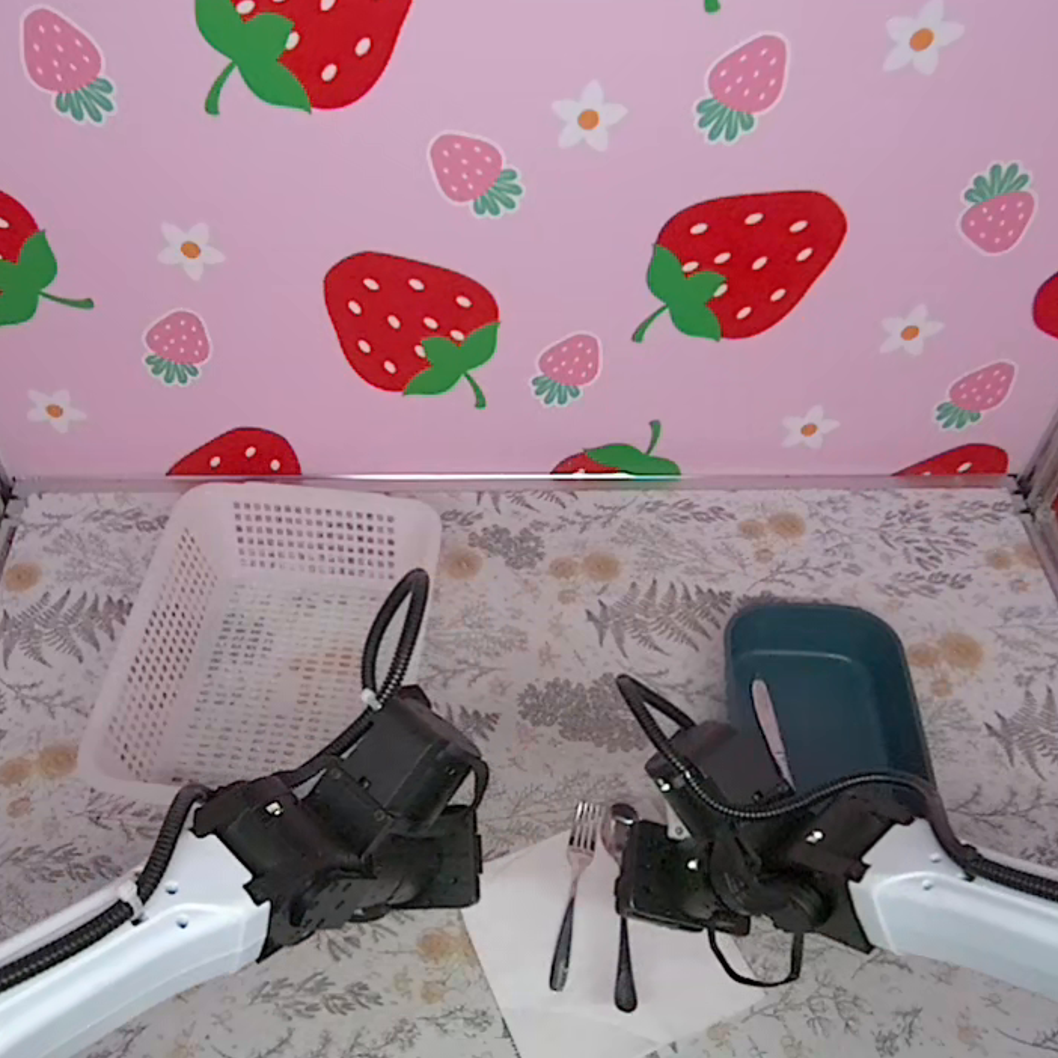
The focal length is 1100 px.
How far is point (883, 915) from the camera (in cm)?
59.3
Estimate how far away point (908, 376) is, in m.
1.180
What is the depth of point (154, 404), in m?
1.195
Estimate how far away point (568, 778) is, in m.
1.006
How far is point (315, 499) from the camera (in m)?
1.093
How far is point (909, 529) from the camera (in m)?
1.209
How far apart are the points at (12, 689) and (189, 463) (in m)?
0.331
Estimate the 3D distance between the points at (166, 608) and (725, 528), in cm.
59.9
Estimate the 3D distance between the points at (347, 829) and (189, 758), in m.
0.446
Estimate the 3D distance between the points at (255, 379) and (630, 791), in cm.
58.6
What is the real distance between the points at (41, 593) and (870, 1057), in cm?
88.6
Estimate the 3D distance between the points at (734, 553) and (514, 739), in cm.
33.8
